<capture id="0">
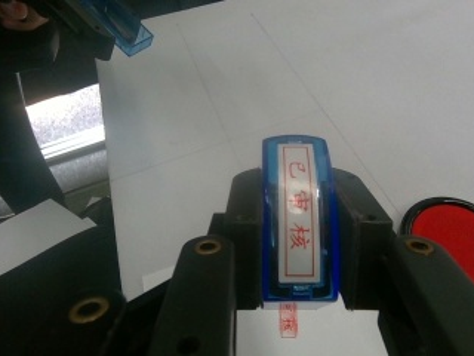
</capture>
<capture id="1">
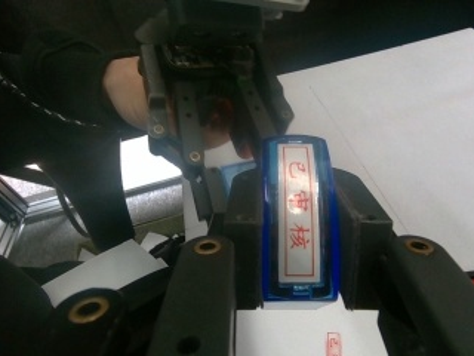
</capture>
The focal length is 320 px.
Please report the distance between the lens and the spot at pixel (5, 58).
Looks like 290 mm.
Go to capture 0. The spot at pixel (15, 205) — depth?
It's roughly 453 mm from the lens.
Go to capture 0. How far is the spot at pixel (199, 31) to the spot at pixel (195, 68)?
My estimate is 74 mm.
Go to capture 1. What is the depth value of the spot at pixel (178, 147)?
The spot at pixel (178, 147) sits about 168 mm away.
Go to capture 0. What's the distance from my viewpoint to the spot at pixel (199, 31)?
Roughly 399 mm.
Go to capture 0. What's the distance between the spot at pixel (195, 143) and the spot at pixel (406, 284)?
Roughly 249 mm.
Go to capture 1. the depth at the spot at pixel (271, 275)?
That's 77 mm.
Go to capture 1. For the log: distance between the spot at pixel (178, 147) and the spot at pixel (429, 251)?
It comes to 129 mm.
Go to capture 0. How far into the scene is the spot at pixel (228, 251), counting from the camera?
I'd say 69 mm.
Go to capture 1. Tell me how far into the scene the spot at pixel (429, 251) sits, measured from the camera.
It's about 65 mm away.
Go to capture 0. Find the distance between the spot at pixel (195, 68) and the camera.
About 357 mm from the camera.
